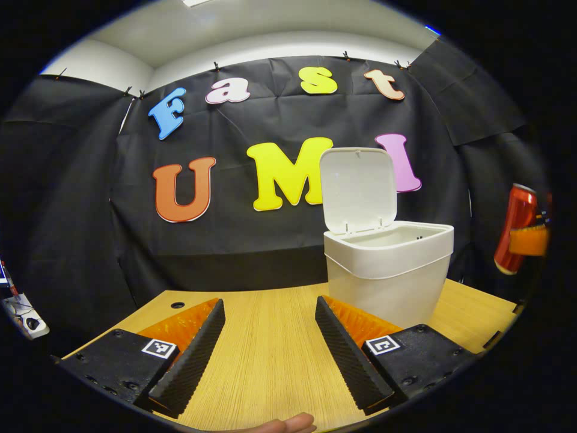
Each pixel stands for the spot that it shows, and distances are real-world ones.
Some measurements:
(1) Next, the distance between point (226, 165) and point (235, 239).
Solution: A straight line from point (226, 165) to point (235, 239) would be 32.3 centimeters long.
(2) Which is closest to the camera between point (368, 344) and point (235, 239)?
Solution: Depth-wise, of point (368, 344) and point (235, 239), the nearer is point (368, 344).
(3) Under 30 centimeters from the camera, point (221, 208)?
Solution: no
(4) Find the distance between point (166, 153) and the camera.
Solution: The camera depth at point (166, 153) is 67.4 centimeters.
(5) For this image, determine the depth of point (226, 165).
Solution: Relative to the camera, point (226, 165) sits at a depth of 68.8 centimeters.
